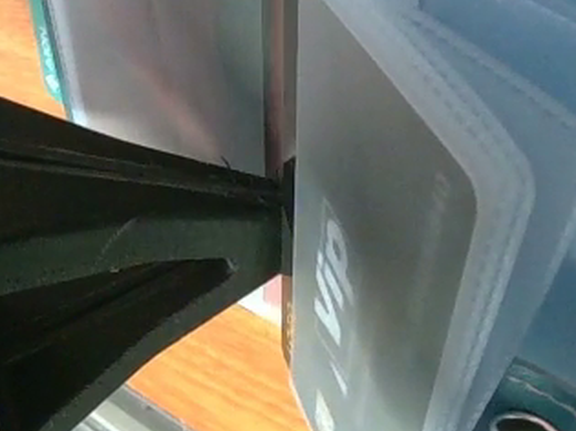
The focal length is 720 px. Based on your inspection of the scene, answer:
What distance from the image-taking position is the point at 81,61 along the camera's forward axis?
165mm

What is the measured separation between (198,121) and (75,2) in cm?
4.0

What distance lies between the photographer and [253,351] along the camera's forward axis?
0.632ft

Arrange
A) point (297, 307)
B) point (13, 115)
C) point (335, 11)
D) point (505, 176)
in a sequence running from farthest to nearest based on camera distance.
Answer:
1. point (297, 307)
2. point (13, 115)
3. point (335, 11)
4. point (505, 176)

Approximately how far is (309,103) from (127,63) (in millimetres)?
66

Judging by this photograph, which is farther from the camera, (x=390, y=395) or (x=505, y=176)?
(x=390, y=395)

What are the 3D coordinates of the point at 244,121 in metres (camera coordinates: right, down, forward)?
(-0.008, -0.017, 0.135)

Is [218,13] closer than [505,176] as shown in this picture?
No

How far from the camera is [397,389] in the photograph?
8.9cm

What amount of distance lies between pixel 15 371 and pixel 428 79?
3.74 inches

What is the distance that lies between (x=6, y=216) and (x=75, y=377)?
0.145ft

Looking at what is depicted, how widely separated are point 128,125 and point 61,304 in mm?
48

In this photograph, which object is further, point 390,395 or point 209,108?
point 209,108

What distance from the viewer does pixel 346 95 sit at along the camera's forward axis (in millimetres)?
86

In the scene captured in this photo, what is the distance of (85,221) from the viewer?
0.327ft

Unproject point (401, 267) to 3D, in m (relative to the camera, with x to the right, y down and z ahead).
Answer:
(0.013, 0.006, 0.080)

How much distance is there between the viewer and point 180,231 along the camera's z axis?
0.373ft

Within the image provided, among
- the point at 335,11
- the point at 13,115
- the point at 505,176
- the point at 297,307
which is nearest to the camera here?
the point at 505,176

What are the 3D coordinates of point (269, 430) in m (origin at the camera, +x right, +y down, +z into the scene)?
(-0.005, 0.064, 0.211)

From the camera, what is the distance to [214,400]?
0.226 meters

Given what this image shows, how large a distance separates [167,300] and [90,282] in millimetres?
15

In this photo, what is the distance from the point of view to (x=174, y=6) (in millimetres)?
134

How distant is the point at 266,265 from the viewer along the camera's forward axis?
0.135m
